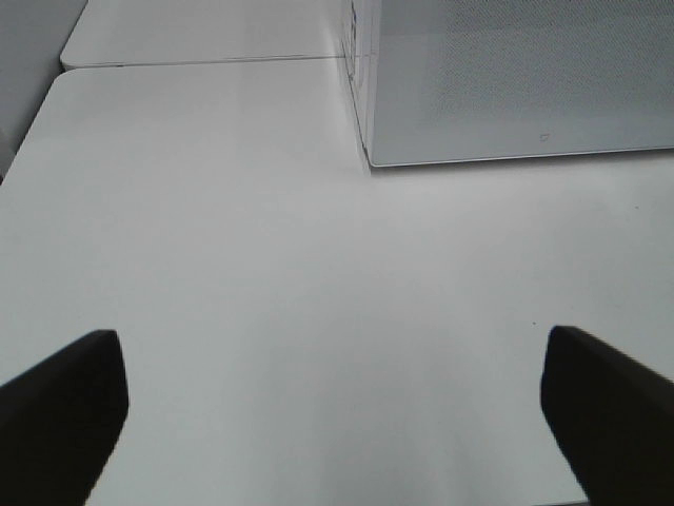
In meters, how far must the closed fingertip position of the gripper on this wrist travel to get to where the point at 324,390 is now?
0.26

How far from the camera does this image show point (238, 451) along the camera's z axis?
0.34 metres

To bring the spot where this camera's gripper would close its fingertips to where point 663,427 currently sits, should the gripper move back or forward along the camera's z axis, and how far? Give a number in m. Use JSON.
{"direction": "back", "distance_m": 0.039}

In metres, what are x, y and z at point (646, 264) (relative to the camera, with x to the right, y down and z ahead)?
(0.256, 0.028, 0.432)

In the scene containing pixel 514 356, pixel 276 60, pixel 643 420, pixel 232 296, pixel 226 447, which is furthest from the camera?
pixel 276 60

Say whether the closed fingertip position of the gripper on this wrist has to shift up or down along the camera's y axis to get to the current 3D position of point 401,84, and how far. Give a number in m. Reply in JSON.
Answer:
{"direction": "up", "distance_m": 0.154}

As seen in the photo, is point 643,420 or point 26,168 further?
point 26,168

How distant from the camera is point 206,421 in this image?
1.157 feet

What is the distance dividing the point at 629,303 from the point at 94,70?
0.64 metres

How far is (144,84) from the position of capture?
24.73 inches

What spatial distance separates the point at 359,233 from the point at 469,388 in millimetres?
163

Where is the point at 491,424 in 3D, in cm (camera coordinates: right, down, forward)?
(10.3, 12.9, 34.7)

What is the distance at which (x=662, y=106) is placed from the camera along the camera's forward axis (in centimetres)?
48.8

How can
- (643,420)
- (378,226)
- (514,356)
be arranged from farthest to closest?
(378,226) > (514,356) > (643,420)

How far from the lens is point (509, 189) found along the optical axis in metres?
0.49

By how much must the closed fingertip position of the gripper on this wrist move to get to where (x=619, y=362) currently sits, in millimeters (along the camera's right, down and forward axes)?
(54, -7, -22)

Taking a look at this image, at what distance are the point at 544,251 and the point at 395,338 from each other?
156mm

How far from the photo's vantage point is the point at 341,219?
47.5 cm

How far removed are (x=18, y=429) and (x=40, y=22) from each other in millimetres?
689

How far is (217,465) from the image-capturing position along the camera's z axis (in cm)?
33.3

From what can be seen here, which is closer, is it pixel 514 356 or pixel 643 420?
pixel 643 420

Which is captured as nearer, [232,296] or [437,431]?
[437,431]

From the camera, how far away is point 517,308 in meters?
0.41

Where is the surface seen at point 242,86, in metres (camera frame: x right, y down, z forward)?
(-0.110, -0.171, 0.622)

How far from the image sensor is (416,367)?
37.5 centimetres

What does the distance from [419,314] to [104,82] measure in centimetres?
47.8

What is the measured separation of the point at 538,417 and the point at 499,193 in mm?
214
